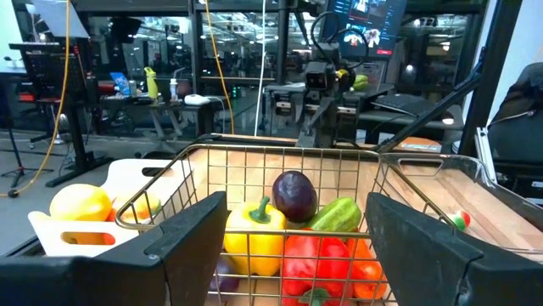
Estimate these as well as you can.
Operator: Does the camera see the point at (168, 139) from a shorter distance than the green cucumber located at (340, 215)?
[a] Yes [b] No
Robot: [b] No
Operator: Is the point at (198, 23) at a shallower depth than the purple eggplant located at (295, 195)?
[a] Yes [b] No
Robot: [b] No
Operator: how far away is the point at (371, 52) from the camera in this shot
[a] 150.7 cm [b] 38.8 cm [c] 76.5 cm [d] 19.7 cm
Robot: [a] 150.7 cm
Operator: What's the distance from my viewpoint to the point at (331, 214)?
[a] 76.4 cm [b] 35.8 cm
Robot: [b] 35.8 cm
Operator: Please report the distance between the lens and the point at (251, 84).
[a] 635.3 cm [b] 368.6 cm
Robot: [b] 368.6 cm
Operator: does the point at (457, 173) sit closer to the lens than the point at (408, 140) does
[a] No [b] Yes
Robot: [b] Yes
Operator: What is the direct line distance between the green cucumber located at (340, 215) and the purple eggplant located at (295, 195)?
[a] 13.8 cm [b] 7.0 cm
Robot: [b] 7.0 cm
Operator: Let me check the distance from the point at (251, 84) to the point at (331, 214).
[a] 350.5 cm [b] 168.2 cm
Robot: [a] 350.5 cm
